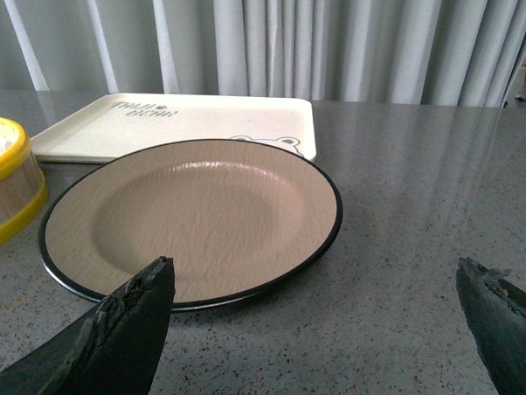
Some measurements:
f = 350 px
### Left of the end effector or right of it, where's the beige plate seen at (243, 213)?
From what I can see, left.

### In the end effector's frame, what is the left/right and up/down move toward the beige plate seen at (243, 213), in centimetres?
The sideways and vertical offset from the gripper's axis to the beige plate seen at (243, 213) is 4.1 cm left and 10.3 cm down.

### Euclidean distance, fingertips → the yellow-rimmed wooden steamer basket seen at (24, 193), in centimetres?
The yellow-rimmed wooden steamer basket seen at (24, 193) is 33.1 cm away.

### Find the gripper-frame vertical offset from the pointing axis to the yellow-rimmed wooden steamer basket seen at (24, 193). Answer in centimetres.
The gripper's vertical error to the yellow-rimmed wooden steamer basket seen at (24, 193), expressed in its own frame, is 9.4 cm down.

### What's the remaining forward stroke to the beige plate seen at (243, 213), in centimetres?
18.0 cm ahead.

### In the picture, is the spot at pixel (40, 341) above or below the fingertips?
The spot at pixel (40, 341) appears below the fingertips in the picture.

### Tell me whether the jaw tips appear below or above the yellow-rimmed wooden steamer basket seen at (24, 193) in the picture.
The jaw tips appear below the yellow-rimmed wooden steamer basket seen at (24, 193) in the picture.

